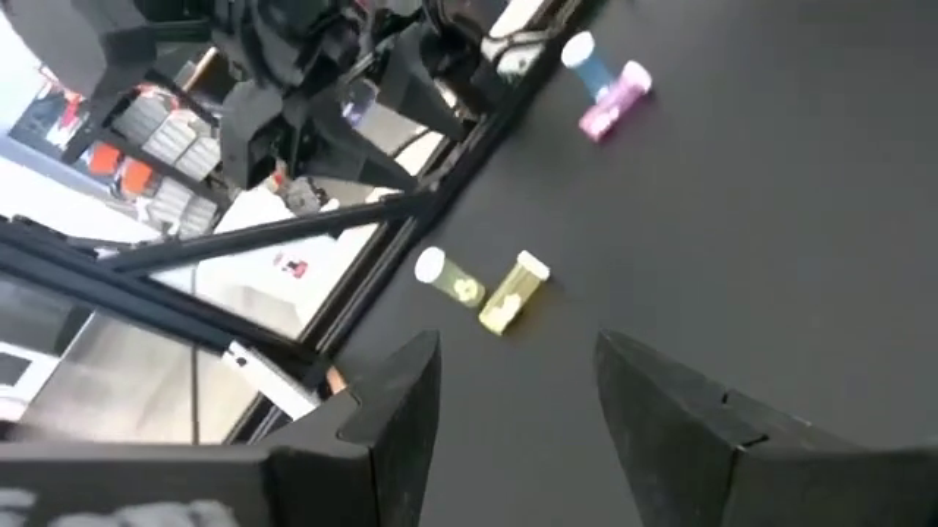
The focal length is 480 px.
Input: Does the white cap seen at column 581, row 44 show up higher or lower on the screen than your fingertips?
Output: Higher
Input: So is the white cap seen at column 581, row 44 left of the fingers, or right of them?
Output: Right
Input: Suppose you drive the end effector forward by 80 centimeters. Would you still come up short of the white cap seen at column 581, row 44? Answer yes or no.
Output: No
